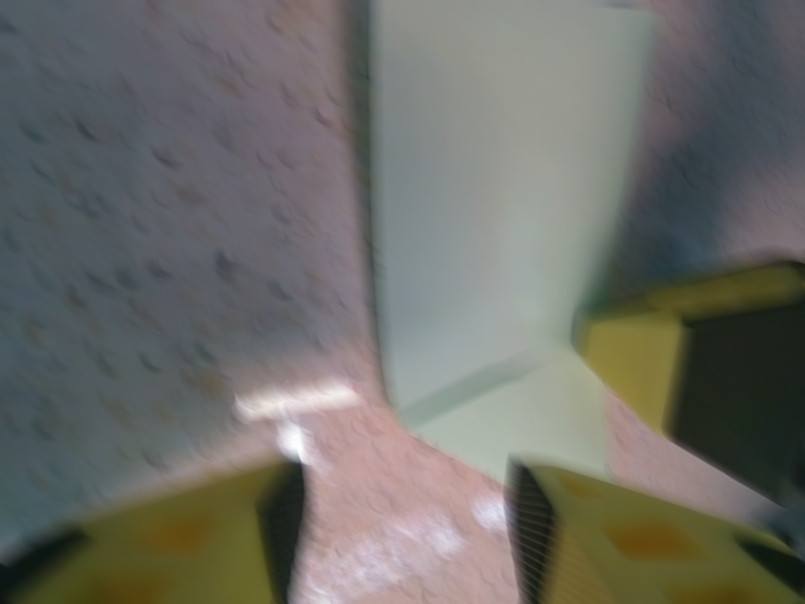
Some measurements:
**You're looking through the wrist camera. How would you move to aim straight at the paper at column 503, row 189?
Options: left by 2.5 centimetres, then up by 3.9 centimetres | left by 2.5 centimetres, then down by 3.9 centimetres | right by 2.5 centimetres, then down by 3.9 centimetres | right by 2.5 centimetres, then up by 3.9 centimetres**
right by 2.5 centimetres, then up by 3.9 centimetres

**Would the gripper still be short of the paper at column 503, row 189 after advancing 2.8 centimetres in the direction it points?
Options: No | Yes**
Yes

